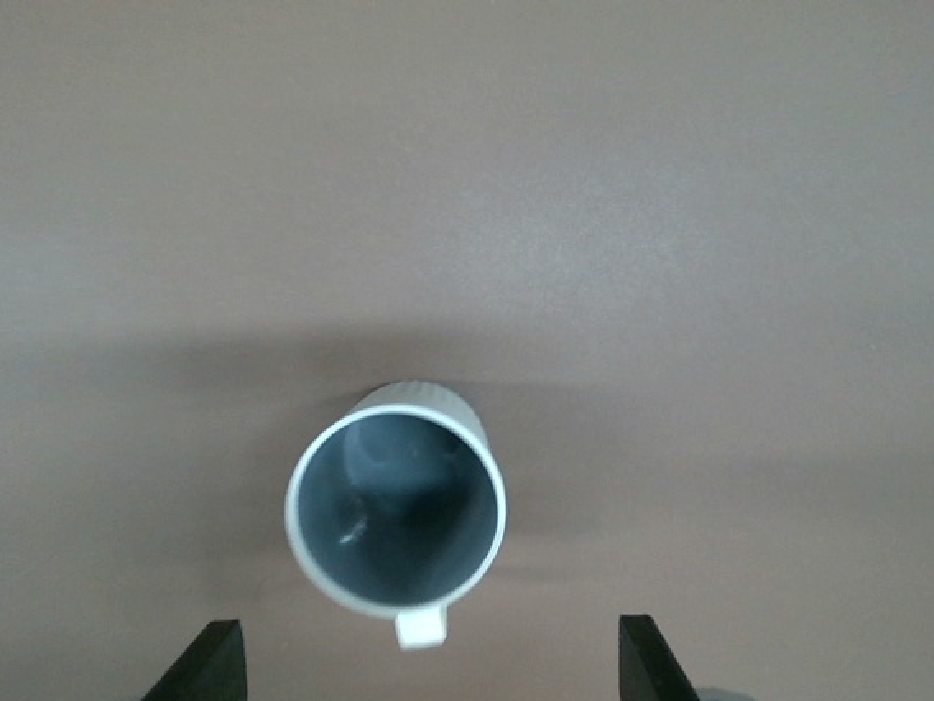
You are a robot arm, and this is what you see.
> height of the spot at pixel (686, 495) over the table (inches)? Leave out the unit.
0.0
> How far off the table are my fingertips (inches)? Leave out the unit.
6.7
